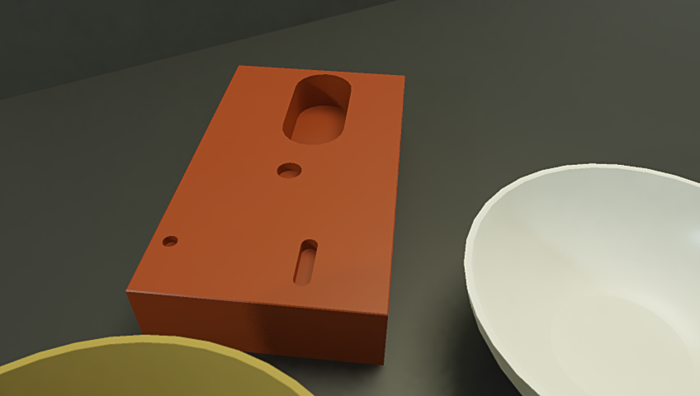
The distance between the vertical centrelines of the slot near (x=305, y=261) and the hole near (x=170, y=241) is 65 millimetres.
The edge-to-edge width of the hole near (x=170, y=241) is 7 millimetres.
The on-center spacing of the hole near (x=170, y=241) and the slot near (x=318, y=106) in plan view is 132 millimetres.
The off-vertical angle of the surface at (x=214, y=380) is 3 deg.
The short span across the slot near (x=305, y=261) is 8 millimetres.
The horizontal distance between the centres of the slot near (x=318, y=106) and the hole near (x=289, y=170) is 63 millimetres.
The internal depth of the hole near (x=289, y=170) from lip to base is 6 millimetres.
